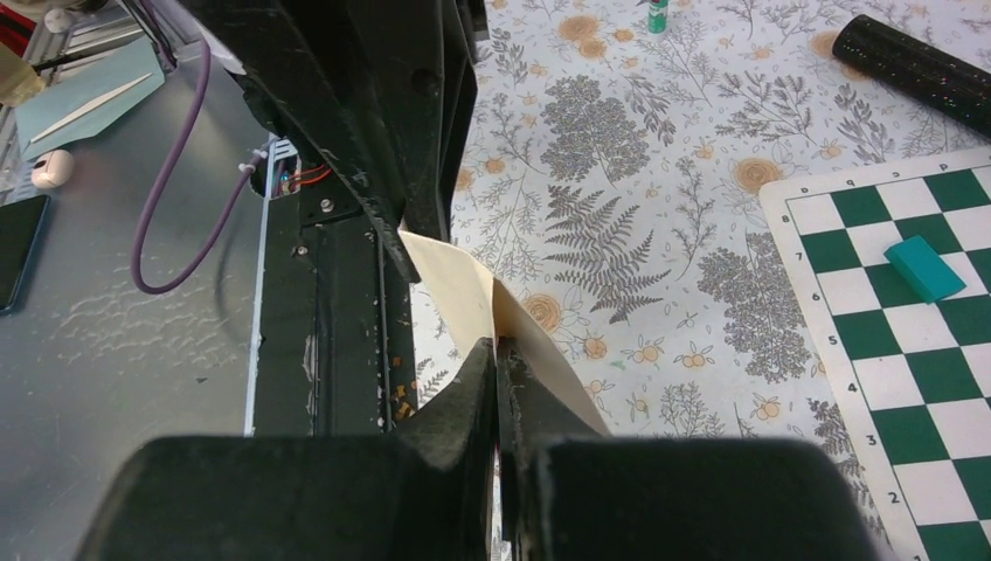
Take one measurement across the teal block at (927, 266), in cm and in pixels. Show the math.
Actual size ≈ 3.0 cm
Endpoints: (909, 284), (939, 256)
Size in the image = sqrt((939 - 909)^2 + (284 - 256)^2) = 41 px
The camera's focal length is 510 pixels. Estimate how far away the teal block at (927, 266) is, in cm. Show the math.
Depth = focal length * actual size / size in the image = 510 * 3.0 / 41 = 37.3 cm
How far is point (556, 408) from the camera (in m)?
0.091
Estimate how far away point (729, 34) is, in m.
0.538
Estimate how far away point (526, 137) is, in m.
0.531
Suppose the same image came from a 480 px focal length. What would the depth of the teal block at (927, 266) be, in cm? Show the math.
Depth = focal length * actual size / size in the image = 480 * 3.0 / 41 = 35.1 cm
